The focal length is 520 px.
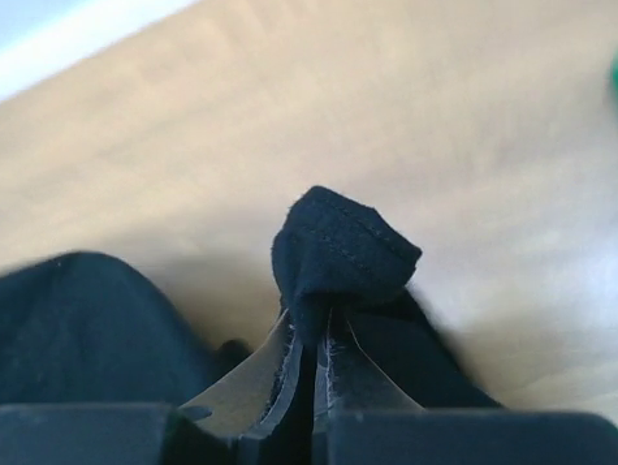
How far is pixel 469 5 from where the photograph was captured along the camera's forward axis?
0.354m

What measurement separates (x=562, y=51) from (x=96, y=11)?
0.413m

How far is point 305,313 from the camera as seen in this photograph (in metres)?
0.118

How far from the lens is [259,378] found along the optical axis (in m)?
0.091

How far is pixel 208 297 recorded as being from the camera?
0.403 meters

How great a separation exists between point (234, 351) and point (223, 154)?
0.522ft

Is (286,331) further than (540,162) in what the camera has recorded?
No

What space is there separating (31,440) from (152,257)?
0.418 m

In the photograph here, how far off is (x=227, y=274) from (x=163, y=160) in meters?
0.124

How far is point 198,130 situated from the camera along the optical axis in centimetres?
44.1

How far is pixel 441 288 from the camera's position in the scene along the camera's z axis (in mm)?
325

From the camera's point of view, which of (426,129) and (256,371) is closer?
(256,371)

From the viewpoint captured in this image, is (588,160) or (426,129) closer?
(588,160)

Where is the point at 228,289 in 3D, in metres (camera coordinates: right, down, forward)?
(-0.061, 0.044, 0.396)

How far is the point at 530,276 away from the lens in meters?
0.303

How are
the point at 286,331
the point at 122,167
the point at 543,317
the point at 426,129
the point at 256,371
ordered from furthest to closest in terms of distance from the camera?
the point at 122,167, the point at 426,129, the point at 543,317, the point at 286,331, the point at 256,371

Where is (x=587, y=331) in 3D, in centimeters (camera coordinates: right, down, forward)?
(15.9, 5.6, 28.3)

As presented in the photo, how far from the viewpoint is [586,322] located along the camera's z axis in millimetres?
284

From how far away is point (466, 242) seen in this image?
12.73 inches

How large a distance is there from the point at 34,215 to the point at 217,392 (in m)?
0.500

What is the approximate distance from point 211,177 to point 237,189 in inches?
1.13

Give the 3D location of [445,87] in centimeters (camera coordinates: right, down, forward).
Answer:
(9.3, -9.9, 35.0)

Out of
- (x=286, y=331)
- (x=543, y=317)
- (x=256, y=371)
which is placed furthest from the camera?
(x=543, y=317)
